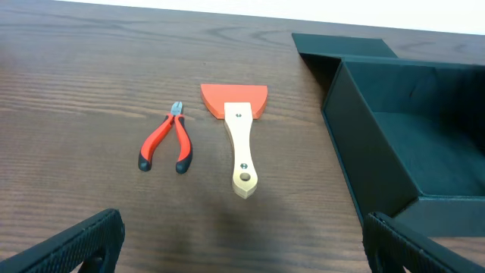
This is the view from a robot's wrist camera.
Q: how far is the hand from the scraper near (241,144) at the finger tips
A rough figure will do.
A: ~17 centimetres
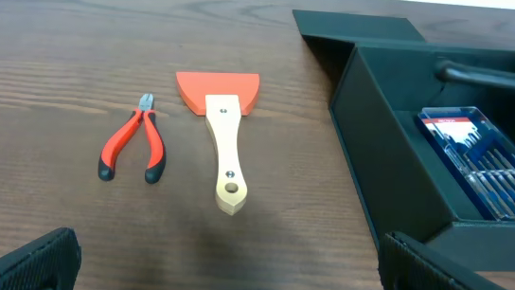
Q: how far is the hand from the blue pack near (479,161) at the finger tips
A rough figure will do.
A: ~31 centimetres
